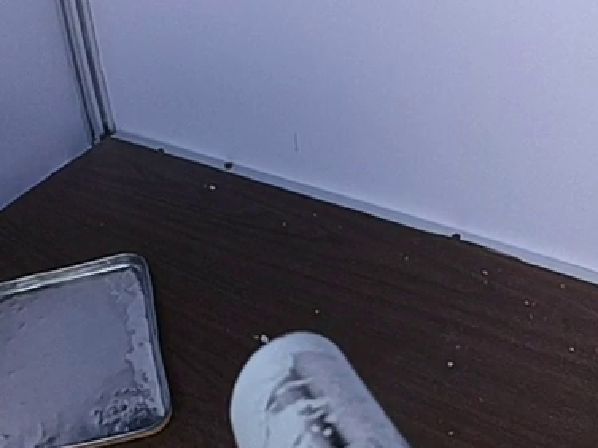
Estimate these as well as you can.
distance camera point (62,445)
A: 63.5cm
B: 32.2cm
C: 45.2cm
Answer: B
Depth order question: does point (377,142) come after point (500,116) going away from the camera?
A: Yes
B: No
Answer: A
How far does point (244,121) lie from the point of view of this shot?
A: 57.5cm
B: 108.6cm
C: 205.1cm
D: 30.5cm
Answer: A
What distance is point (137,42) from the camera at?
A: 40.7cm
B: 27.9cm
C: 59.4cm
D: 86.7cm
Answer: C
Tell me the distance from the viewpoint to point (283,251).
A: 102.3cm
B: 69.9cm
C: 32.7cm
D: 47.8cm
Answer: D
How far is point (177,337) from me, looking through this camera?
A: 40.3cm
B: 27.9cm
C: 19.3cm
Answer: A
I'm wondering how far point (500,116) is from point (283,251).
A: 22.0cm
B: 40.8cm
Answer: A
